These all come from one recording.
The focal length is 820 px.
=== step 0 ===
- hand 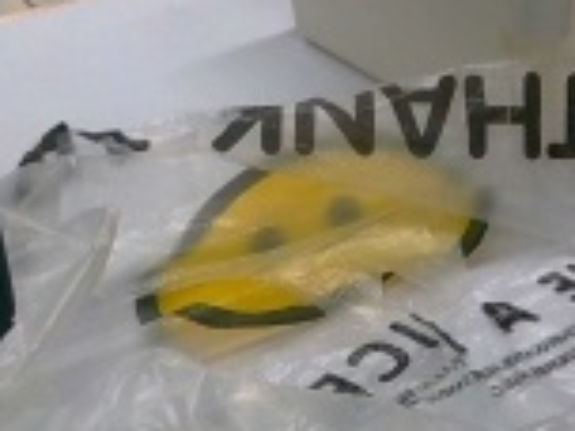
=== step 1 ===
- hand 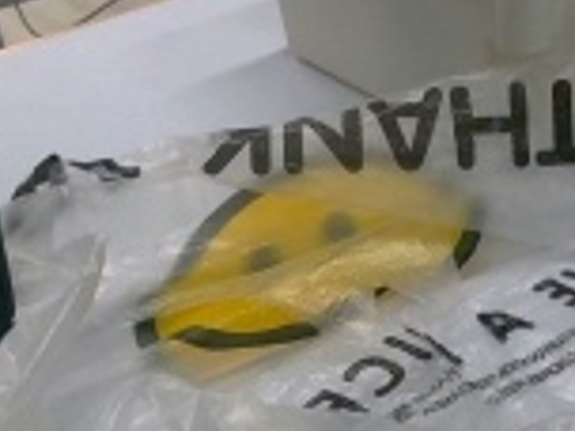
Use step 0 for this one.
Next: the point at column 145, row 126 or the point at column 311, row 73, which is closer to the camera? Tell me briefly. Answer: The point at column 145, row 126.
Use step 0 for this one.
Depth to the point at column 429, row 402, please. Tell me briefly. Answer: 0.205 m from the camera.
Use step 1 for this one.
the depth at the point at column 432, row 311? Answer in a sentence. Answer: That's 0.243 m.
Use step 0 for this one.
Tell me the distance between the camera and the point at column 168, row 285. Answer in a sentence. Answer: The depth is 0.253 m.
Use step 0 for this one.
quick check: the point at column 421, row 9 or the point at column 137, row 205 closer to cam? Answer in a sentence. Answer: The closer one is the point at column 137, row 205.
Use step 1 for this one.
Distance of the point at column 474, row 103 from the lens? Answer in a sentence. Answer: The camera is 0.254 m from the point at column 474, row 103.
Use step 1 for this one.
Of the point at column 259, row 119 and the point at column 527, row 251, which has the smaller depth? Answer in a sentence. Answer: The point at column 527, row 251 is closer.
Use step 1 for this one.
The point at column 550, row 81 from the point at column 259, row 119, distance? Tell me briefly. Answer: Close to 0.145 m.
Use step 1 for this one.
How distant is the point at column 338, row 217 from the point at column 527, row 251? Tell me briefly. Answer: Estimated: 0.062 m.
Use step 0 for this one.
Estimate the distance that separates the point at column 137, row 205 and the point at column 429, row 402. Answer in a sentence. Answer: I'd say 0.102 m.
